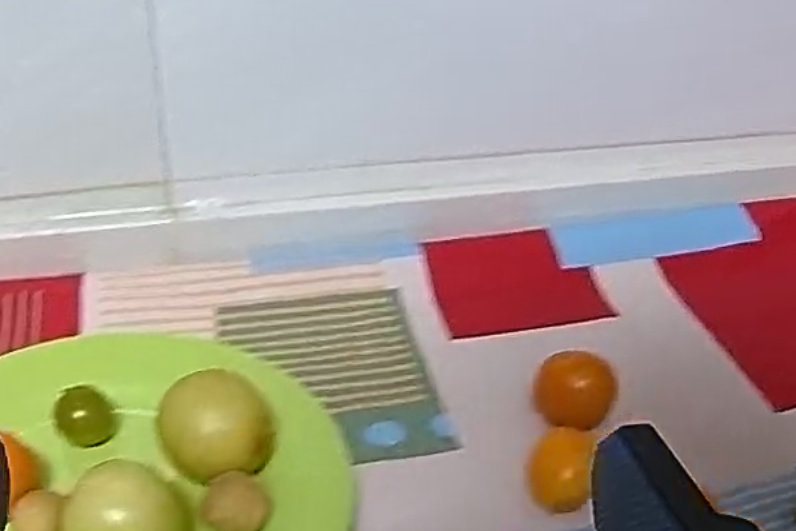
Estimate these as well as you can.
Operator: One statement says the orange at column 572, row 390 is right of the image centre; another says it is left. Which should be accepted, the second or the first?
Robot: The first.
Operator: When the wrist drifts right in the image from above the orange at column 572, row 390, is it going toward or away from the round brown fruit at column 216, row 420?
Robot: Away from.
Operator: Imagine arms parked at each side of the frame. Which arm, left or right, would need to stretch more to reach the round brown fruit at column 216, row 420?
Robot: Right.
